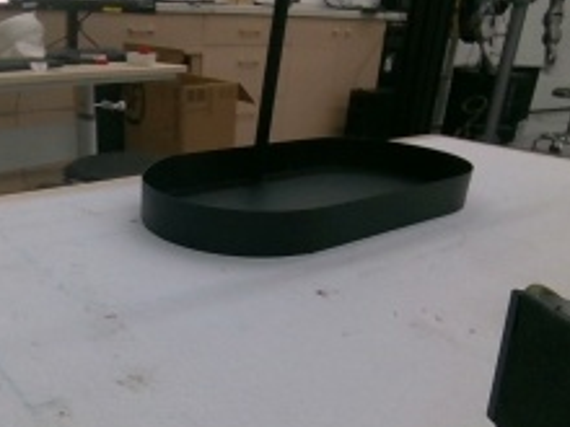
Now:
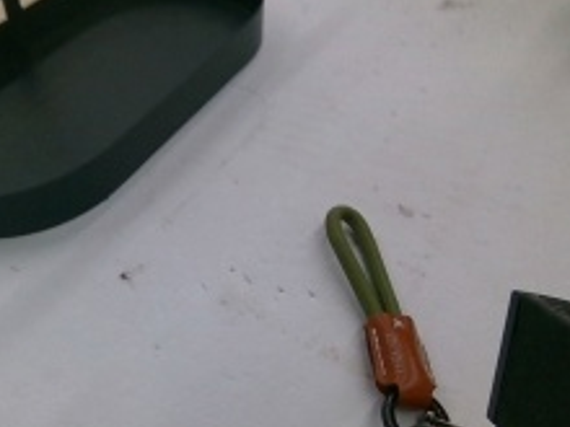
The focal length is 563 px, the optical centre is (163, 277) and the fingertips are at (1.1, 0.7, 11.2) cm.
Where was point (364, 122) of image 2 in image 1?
[564, 261]
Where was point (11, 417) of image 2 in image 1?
[202, 340]
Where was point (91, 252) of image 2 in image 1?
[293, 275]
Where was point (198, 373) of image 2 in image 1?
[384, 357]
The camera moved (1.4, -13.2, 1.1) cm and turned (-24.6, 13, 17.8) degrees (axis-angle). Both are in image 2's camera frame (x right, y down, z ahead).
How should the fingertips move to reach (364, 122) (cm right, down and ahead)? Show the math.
In image 1: (564, 261)
Lens distortion: small
Without the rotation = (564, 261) rotated by (24.6, -13, -17.8) degrees = (378, -90)
Shift in y = -90 − 122 = -212 px
Pixels from centre = -90 − 277 = -367 px
Depth = (focal length × move down − pixels from centre × move ahead) / shift = (563 × (-13.2) − (-367) × 1.1) / (-212) = (-7431.6 − (-403.7)) / (-212) = -7027.9 / (-212) = 33.2 cm
Right of the camera = (x − centre x) × depth / focal length = (364 − 163) × 33.2 / 563 = 11.9 cm
Down from the camera = (y − centre y) × depth / focal length = (122 − 277) × 33.2 / 563 = -9.1 cm
From the fingertips = (right, down, depth) − fingertips = (11.9, -9.1, 33.2) − (1.1, 0.7, 11.2) = (10.8, -9.8, 22.0) cm
Between the fingers? no
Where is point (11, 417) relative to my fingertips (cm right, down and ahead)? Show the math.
In image 1: (202, 340)
Lens distortion: small
Without the rotation = (202, 340) rotated by (24.6, -13, -17.8) degrees = (51, 99)
Shift in y = 99 − 417 = -318 px
Pixels from centre = 99 − 277 = -178 px
Depth = (focal length × move down − pixels from centre × move ahead) / shift = (563 × (-13.2) − (-178) × 1.1) / (-318) = (-7431.6 − (-195.8)) / (-318) = -7235.8 / (-318) = 22.8 cm
Right of the camera = (x − centre x) × depth / focal length = (11 − 163) × 22.8 / 563 = -6.2 cm
Down from the camera = (y − centre y) × depth / focal length = (417 − 277) × 22.8 / 563 = 5.7 cm
From the fingertips = (right, down, depth) − fingertips = (-6.2, 5.7, 22.8) − (1.1, 0.7, 11.2) = (-7.3, 5.0, 11.6) cm
Between the fingers? no
